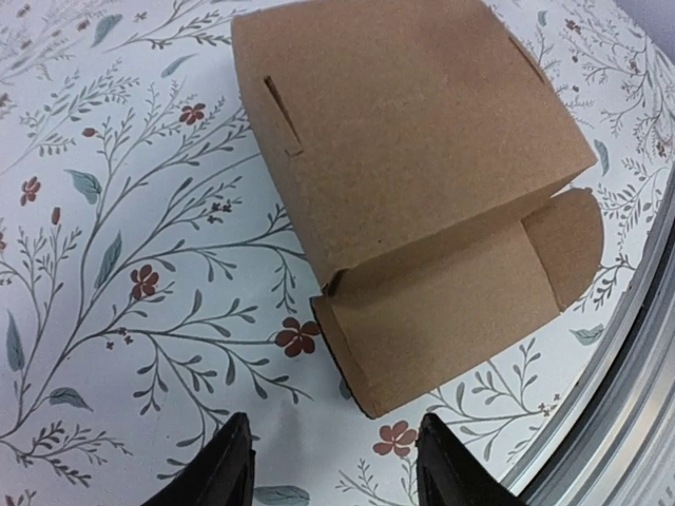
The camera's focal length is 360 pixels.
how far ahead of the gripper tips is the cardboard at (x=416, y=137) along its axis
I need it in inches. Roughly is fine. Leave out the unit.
2
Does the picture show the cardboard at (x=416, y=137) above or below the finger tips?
above
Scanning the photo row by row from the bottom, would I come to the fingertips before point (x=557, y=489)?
no
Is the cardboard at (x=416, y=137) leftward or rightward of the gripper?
right
